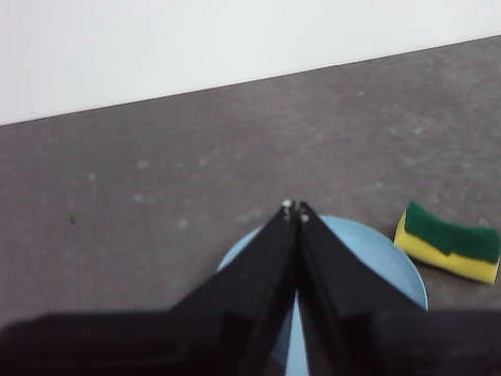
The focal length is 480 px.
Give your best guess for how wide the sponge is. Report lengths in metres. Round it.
about 0.05 m
